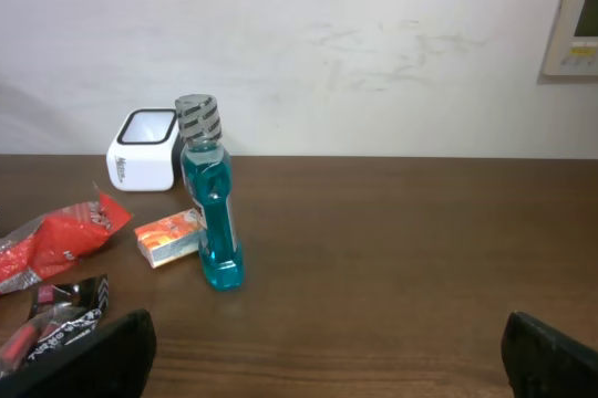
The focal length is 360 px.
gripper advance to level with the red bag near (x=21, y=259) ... 20.4 centimetres.
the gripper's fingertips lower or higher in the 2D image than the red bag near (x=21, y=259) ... Lower.
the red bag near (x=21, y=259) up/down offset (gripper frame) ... Down: 11.9 centimetres.
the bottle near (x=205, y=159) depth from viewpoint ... 27.9 centimetres.
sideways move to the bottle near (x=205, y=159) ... Left: 9.5 centimetres.
